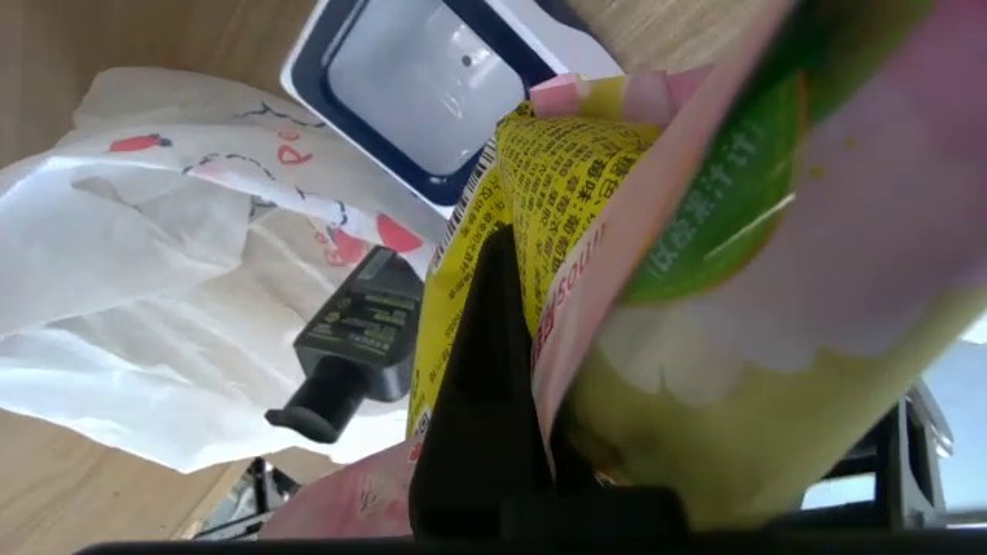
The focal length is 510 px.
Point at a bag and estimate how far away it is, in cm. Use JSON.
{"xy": [141, 278], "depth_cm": 34.2}
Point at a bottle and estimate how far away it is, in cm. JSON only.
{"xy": [355, 332], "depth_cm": 27.2}
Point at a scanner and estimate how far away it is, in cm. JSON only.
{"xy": [424, 77], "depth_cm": 19.3}
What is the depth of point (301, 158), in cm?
25.9
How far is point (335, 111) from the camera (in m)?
0.21
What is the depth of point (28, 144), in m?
0.41
